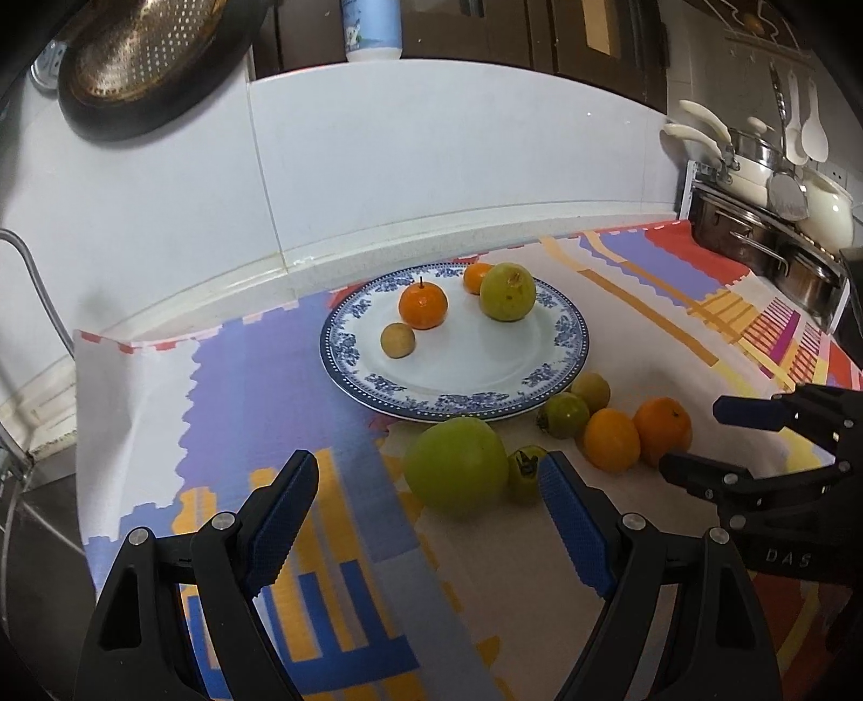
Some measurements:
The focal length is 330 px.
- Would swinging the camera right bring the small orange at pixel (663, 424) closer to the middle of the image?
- Yes.
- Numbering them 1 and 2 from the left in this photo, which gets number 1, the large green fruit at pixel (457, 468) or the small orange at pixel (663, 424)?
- The large green fruit.
